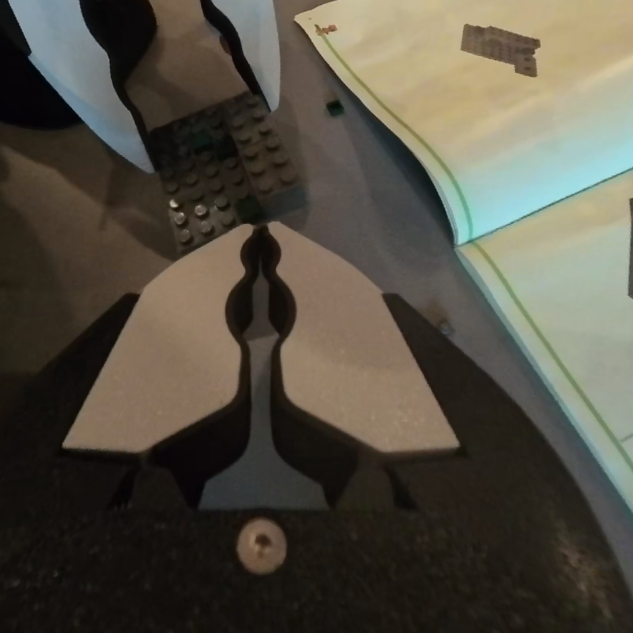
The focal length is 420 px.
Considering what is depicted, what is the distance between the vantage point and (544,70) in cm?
22.8

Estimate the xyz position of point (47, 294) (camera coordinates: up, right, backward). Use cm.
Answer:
(1.3, -13.9, -19.8)

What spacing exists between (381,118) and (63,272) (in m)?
0.191

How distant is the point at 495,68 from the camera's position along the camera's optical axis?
23.1 cm

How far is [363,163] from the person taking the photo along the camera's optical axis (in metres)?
0.227

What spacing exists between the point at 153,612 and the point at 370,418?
0.040m

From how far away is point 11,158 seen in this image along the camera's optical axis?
0.707 feet

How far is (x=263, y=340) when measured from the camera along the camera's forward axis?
0.201 m

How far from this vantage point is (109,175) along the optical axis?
8.55 inches

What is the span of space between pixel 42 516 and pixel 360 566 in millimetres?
41

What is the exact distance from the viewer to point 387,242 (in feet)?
0.710

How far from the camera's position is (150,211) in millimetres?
213

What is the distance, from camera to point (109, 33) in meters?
0.225

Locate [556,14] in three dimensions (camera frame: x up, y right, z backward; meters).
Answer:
(0.186, 0.145, -0.247)

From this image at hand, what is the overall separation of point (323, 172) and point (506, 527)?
0.196 m

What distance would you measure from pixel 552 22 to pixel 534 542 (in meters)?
0.297

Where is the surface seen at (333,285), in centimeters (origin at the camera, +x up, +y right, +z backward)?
(0.9, 0.3, -9.9)
